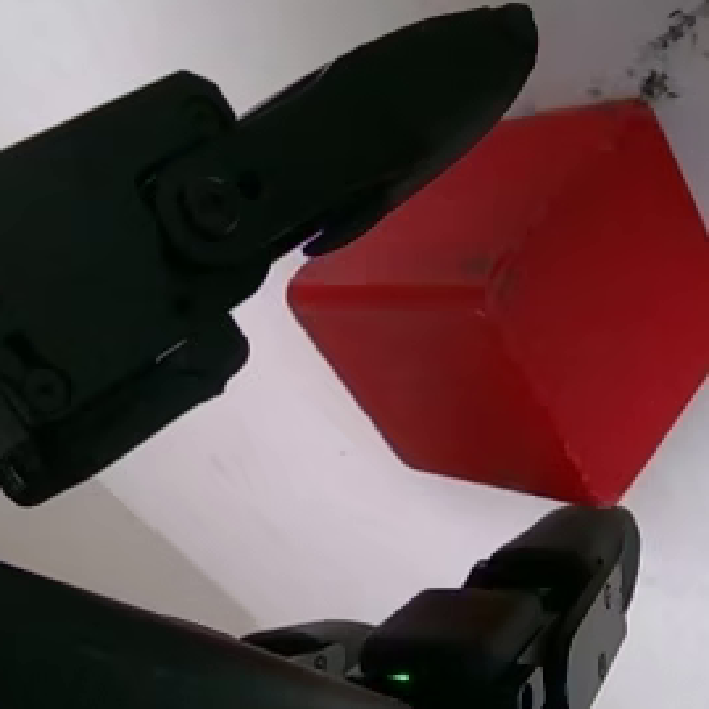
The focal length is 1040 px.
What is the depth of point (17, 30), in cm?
27.4
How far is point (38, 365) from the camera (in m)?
0.086
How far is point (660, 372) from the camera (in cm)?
17.1
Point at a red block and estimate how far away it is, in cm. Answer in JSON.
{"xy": [538, 314], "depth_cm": 14.9}
